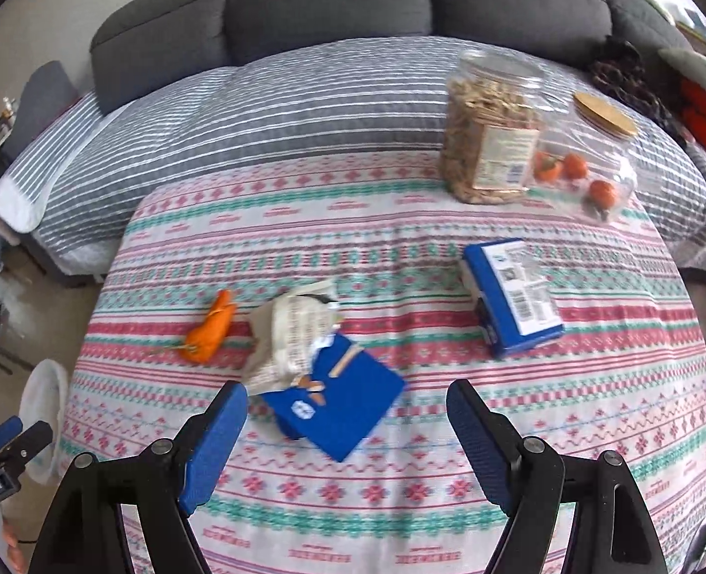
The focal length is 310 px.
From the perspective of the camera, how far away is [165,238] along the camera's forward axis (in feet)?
1.069

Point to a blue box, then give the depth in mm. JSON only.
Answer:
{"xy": [515, 297], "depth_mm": 200}

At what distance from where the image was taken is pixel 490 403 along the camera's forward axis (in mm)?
186

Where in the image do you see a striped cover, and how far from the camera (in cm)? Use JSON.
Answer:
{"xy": [297, 89], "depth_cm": 38.7}

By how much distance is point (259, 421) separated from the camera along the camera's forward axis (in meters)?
0.200

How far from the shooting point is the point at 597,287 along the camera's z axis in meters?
0.223

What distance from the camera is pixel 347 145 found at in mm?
362

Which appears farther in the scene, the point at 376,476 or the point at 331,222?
the point at 331,222

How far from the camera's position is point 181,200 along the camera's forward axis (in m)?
0.351

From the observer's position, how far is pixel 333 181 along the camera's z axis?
1.085ft

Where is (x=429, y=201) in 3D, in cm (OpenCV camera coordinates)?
(7.8, -8.7, 29.8)

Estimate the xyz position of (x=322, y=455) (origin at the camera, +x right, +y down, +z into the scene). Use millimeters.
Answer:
(-21, 113, 183)

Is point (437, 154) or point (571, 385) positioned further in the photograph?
point (437, 154)

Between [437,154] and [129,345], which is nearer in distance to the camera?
[129,345]

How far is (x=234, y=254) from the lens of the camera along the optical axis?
294 mm

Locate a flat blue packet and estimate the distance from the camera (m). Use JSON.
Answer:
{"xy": [341, 409], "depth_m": 0.183}

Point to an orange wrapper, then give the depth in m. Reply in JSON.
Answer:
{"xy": [210, 334], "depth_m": 0.228}

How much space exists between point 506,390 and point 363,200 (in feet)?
0.742

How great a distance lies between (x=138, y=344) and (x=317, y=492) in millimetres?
221

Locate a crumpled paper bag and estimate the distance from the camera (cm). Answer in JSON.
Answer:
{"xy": [289, 337], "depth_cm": 19.5}

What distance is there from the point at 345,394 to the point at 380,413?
26 millimetres

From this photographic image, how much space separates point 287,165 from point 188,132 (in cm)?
21.9
